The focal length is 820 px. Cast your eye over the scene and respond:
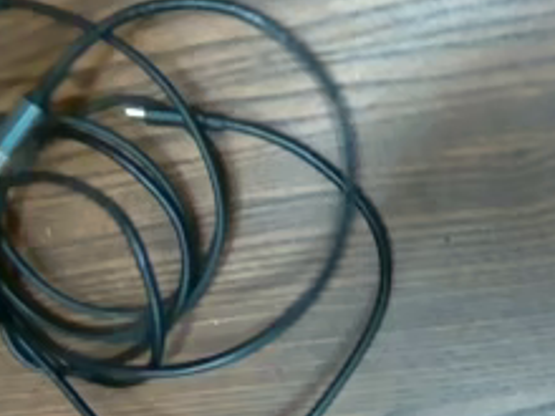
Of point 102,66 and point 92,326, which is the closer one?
point 102,66

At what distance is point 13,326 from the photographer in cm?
34.6

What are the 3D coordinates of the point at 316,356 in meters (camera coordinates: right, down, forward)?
(0.015, 0.059, 0.323)

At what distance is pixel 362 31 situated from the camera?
0.976ft

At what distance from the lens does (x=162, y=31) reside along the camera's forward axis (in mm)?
315

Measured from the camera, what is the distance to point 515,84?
0.946 ft

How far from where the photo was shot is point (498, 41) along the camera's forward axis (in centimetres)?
28.7

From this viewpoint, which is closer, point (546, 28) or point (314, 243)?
point (546, 28)

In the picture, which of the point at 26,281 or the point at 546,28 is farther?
the point at 26,281

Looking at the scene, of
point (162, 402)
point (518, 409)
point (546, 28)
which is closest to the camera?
point (546, 28)

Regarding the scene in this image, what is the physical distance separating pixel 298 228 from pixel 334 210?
1.6cm

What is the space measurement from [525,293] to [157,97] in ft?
0.516

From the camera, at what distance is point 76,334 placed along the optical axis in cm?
34.4

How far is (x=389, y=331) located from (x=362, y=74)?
9.8 cm

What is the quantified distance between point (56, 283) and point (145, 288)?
4.3 cm

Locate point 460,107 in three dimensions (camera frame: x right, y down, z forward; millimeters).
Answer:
(65, -35, 294)

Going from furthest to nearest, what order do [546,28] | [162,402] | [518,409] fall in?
[162,402] → [518,409] → [546,28]

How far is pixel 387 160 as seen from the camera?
304 millimetres

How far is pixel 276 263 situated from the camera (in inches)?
12.62

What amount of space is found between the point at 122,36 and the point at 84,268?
0.315ft

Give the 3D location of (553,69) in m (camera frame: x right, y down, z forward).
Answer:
(0.095, -0.047, 0.285)

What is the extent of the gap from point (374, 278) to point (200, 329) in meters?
0.075

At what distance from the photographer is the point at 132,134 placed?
1.067 feet
